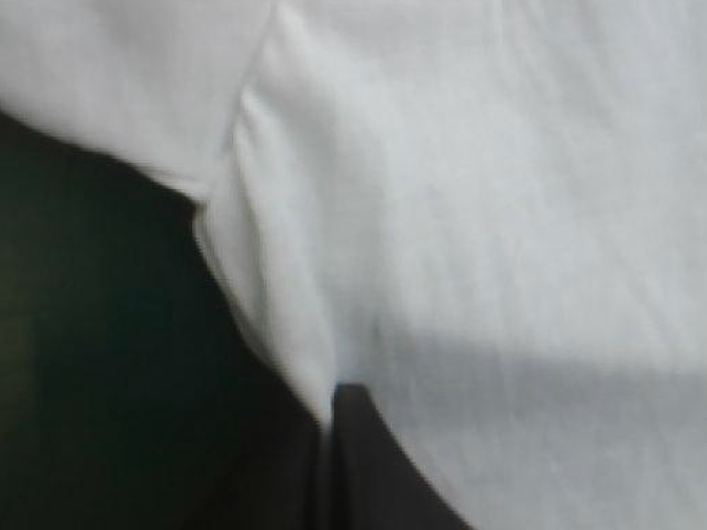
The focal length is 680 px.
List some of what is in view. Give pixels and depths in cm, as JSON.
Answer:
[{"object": "sleeve", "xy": [64, 53], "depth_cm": 9.8}]

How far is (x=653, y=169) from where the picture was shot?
117 millimetres

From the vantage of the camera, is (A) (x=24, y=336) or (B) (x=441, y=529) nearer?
(B) (x=441, y=529)

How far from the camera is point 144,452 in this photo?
0.396 feet

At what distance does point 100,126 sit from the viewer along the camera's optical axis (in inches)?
4.01

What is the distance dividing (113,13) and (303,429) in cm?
6.7

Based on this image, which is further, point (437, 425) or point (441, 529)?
point (437, 425)

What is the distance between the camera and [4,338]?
0.115 metres

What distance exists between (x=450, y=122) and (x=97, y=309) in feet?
0.220

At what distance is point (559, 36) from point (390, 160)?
3.4 cm

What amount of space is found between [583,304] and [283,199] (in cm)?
5.4

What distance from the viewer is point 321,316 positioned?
113 mm

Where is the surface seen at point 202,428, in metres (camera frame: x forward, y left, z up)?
(0.121, 0.027, -0.029)

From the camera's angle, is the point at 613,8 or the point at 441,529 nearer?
the point at 441,529

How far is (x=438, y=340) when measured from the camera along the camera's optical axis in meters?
0.115

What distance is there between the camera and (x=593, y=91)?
114 millimetres

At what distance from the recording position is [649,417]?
0.125 meters

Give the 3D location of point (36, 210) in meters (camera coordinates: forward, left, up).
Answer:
(0.111, 0.052, 0.009)
